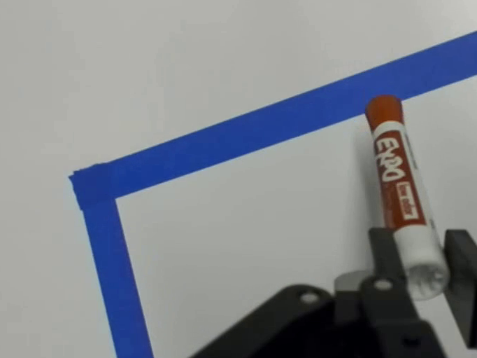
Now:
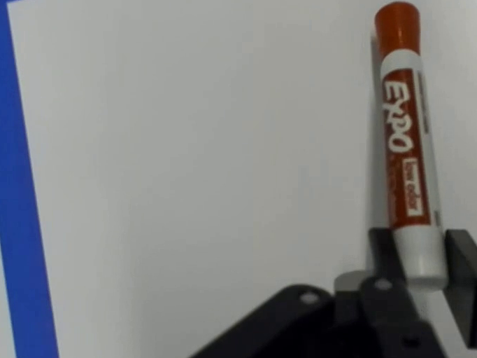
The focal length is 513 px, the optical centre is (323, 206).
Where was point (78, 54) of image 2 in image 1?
[176, 235]
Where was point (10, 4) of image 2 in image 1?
[117, 199]
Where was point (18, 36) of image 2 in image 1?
[125, 224]
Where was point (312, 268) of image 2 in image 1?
out of view
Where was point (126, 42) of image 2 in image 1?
[214, 222]
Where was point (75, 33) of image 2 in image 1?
[172, 218]
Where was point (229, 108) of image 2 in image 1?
[304, 269]
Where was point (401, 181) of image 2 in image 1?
moved
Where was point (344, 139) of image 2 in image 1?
hidden
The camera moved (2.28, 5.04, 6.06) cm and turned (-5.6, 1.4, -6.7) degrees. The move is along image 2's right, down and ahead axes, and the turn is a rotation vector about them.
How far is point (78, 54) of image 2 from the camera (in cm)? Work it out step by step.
Match in image 1: (176, 235)
Lens distortion: small
Corrected for the turn = (176, 235) rotated by (5.6, -1.4, 6.7) degrees = (163, 167)
Disparity in y = 167 - 54 = 113 px
Pixels from centre = 167 - 206 = -39 px
Depth = (focal length * move down - pixels from centre * move ahead) / disparity = (513 * 5.04 - (-39) * 6.06) / 113 = (2585.52 - (-236.34)) / 113 = 2821.86 / 113 = 25.0 cm
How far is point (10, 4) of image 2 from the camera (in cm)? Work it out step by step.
Match in image 1: (117, 199)
Lens distortion: small
Corrected for the turn = (117, 199) rotated by (5.6, -1.4, 6.7) degrees = (106, 123)
Disparity in y = 123 - 4 = 119 px
Pixels from centre = 123 - 206 = -83 px
Depth = (focal length * move down - pixels from centre * move ahead) / disparity = (513 * 5.04 - (-83) * 6.06) / 119 = (2585.52 - (-502.98)) / 119 = 3088.5 / 119 = 26.0 cm
